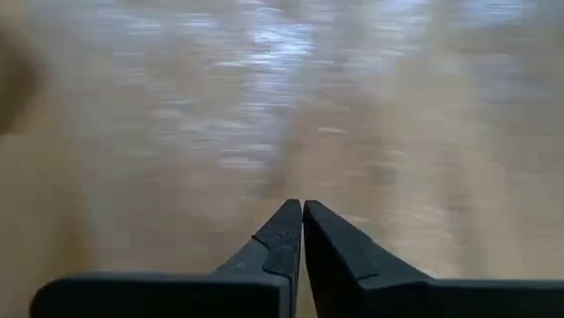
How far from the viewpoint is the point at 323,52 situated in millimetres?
182

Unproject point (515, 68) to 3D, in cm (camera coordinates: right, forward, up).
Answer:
(12.7, 17.5, 4.9)

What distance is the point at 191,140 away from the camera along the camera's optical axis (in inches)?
5.97

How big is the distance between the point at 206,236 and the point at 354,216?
61mm

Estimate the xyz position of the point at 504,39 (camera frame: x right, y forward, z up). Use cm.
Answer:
(13.0, 18.7, 6.9)

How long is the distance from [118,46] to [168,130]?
0.234 ft

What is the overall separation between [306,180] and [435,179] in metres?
0.056

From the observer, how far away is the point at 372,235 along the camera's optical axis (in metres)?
0.127

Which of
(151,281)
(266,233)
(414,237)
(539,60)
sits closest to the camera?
(151,281)

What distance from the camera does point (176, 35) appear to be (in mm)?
188

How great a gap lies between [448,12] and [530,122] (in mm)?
88

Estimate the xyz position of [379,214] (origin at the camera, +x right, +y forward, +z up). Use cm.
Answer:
(4.0, 13.2, -2.3)

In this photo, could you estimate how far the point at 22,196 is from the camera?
0.136m

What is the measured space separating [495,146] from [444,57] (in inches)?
2.38

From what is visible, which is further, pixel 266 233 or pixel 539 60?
pixel 539 60

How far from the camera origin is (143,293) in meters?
0.034

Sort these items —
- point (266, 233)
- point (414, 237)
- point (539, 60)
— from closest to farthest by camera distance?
1. point (266, 233)
2. point (414, 237)
3. point (539, 60)

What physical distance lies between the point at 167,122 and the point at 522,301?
0.152m

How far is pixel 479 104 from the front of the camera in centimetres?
16.1

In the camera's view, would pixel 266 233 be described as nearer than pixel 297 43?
Yes

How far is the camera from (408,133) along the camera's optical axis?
152 millimetres

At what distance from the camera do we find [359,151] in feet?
0.485
